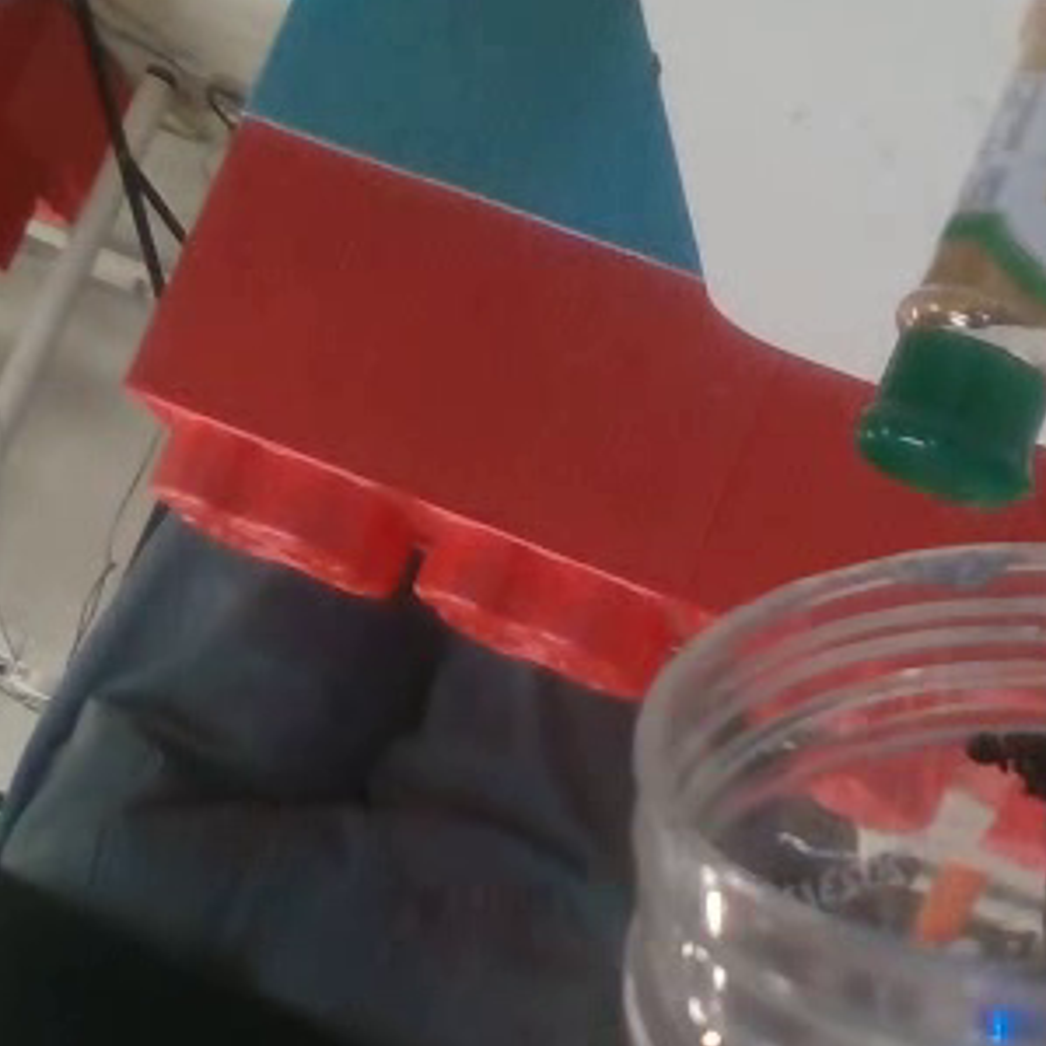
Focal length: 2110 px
I'd like to know the width of the green cap near (x=956, y=414). My estimate is 3.2 cm.
If I'm looking through this camera, how far away is the green cap near (x=956, y=414)? It's 40.6 cm away.
